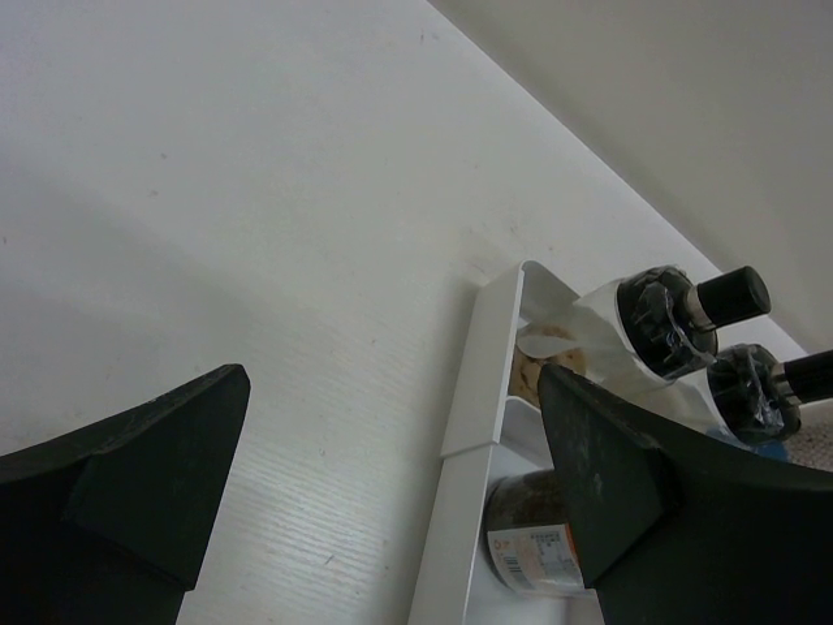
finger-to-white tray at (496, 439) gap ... 11.1 centimetres
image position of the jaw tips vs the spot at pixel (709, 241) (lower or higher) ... lower
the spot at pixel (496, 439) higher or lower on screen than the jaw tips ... lower
